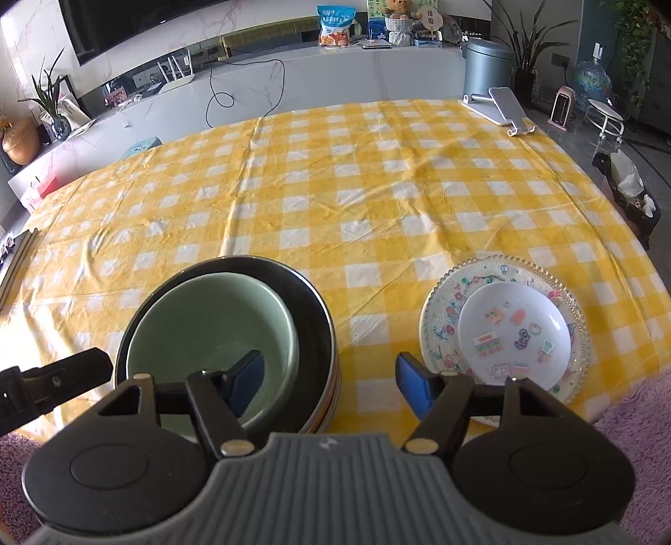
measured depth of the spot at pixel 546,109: 1.31 metres
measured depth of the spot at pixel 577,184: 0.34 metres
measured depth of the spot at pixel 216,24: 1.17 metres
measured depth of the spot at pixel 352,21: 1.22 metres
